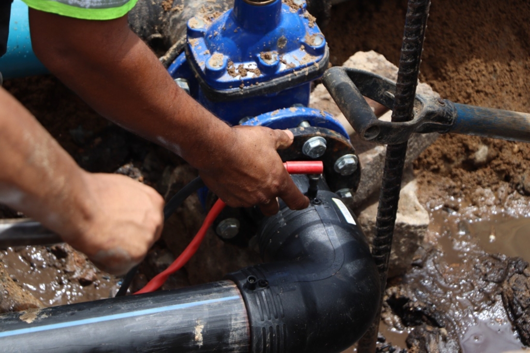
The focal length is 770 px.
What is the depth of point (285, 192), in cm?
97.6
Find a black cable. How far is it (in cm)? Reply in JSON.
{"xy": [166, 216], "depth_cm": 101.1}
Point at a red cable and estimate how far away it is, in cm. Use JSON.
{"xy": [210, 219], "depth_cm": 103.7}
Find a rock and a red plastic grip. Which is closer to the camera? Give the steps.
Rock: at (368, 148), depth ~ 129.4 cm
Red plastic grip: at (305, 167), depth ~ 100.3 cm
Depths: 100.3 < 129.4
Answer: red plastic grip
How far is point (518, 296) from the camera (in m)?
1.310
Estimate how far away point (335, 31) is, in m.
1.559
